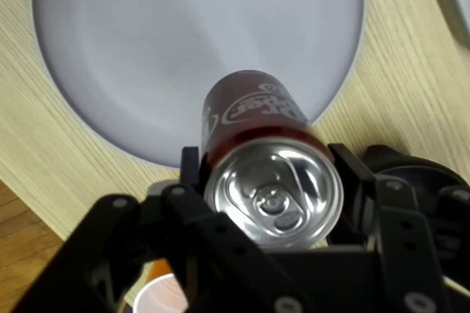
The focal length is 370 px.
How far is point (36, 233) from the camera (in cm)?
133.7
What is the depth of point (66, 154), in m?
0.373
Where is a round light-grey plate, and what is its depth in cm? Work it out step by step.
Pixel: (159, 18)
Opposite edges: (44, 57), (354, 57)
Apparent span = 354 - 44 = 310 px
Physical span ~ 26.3 cm
Distance from the camera = focal length * physical span / apparent span = 370 * 26.3 / 310 = 31.4 cm
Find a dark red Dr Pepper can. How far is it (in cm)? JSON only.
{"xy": [274, 187], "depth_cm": 14.3}
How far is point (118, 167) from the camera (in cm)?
37.6
